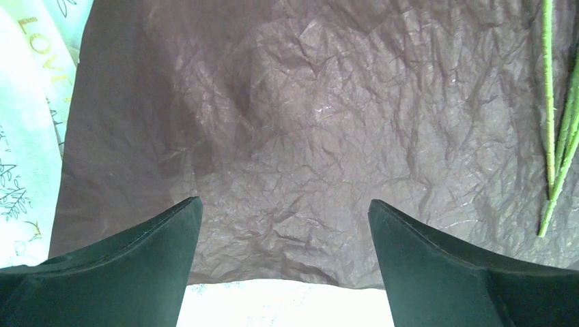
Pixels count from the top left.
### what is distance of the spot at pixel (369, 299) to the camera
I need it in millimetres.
Estimated at 286 millimetres.

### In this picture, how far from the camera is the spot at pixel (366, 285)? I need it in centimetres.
Maybe 27.8 centimetres.

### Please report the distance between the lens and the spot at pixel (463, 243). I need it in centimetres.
It's about 9.0 centimetres away.

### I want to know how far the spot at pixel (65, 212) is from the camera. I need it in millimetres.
The camera is 162 millimetres from the spot at pixel (65, 212).

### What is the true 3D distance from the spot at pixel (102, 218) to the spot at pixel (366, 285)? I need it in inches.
approx 8.9 inches

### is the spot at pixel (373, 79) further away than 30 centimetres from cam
No.

